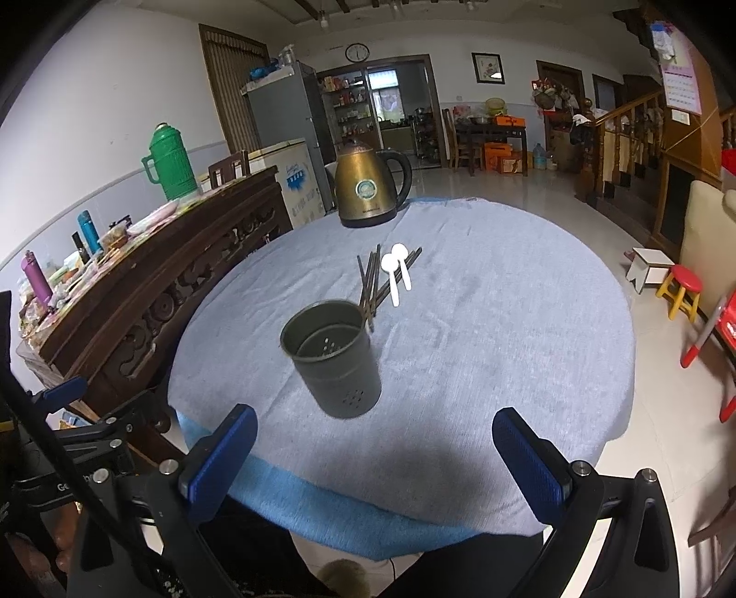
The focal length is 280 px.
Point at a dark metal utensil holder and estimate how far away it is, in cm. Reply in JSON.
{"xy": [333, 356], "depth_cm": 22.4}
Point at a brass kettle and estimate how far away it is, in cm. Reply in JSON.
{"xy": [368, 188], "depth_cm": 63.5}
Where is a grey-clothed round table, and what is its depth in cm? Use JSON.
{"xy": [483, 322], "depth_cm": 35.7}
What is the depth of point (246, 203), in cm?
76.8
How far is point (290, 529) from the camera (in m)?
0.20
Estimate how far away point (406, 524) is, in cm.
18.9
